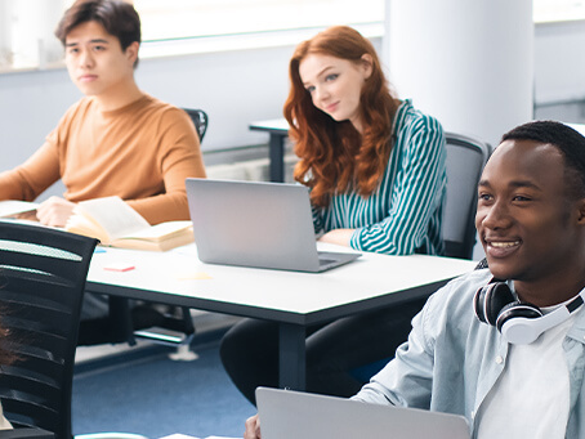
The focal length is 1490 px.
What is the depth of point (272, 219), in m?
3.203
